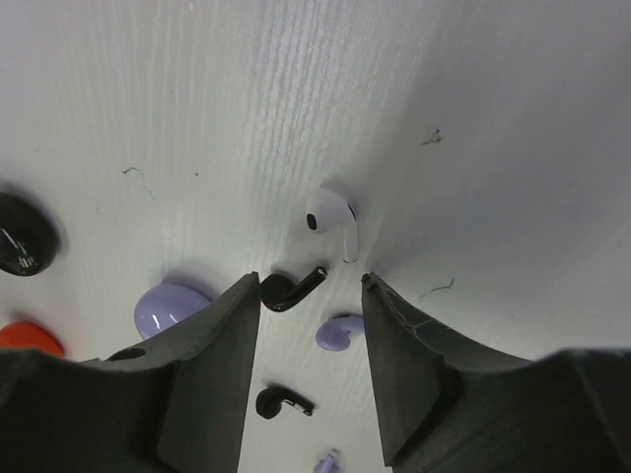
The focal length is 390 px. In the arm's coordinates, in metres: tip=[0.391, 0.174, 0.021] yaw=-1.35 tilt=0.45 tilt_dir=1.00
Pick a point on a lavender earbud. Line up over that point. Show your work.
Lavender earbud: at (333, 334)
Where the gripper would land: (316, 271)
Error right in the image ~ 0.009 m
Error up in the image ~ -0.031 m
Image right, in the arm's axes = (cos(yaw), sin(yaw)) = (cos(-1.35), sin(-1.35)) = (0.219, -0.976)
Image up, in the arm's axes = (-sin(yaw), cos(yaw)) = (0.976, 0.219)
Move = error right * image right + error up * image up = 0.009 * (0.219, -0.976) + (-0.031) * (0.976, 0.219) = (-0.028, -0.016) m
New position = tip + move = (0.391, 0.174) + (-0.028, -0.016) = (0.363, 0.158) m
Length of the move = sqrt((-0.028)**2 + (-0.016)**2) = 0.032 m
Lined up before moving (within 0.02 m)? 0.032 >= 0.02, so no
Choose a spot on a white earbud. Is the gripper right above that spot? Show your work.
White earbud: at (327, 209)
Where the gripper would land: (316, 271)
Error right in the image ~ 0.003 m
Error up in the image ~ 0.028 m
Image right, in the arm's axes = (cos(yaw), sin(yaw)) = (cos(-1.35), sin(-1.35)) = (0.219, -0.976)
Image up, in the arm's axes = (-sin(yaw), cos(yaw)) = (0.976, 0.219)
Move = error right * image right + error up * image up = 0.003 * (0.219, -0.976) + 0.028 * (0.976, 0.219) = (0.028, 0.003) m
New position = tip + move = (0.391, 0.174) + (0.028, 0.003) = (0.419, 0.177) m
Length of the move = sqrt(0.028**2 + 0.003**2) = 0.028 m
Lined up (within 0.02 m)? 0.028 >= 0.02, so no
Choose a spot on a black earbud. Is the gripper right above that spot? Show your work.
Black earbud: at (272, 396)
Where the gripper would land: (316, 271)
Error right in the image ~ -0.026 m
Error up in the image ~ -0.098 m
Image right, in the arm's axes = (cos(yaw), sin(yaw)) = (cos(-1.35), sin(-1.35)) = (0.219, -0.976)
Image up, in the arm's axes = (-sin(yaw), cos(yaw)) = (0.976, 0.219)
Move = error right * image right + error up * image up = -0.026 * (0.219, -0.976) + (-0.098) * (0.976, 0.219) = (-0.101, 0.004) m
New position = tip + move = (0.391, 0.174) + (-0.101, 0.004) = (0.290, 0.178) m
Length of the move = sqrt((-0.101)**2 + 0.004**2) = 0.101 m
Lined up (within 0.02 m)? 0.101 >= 0.02, so no
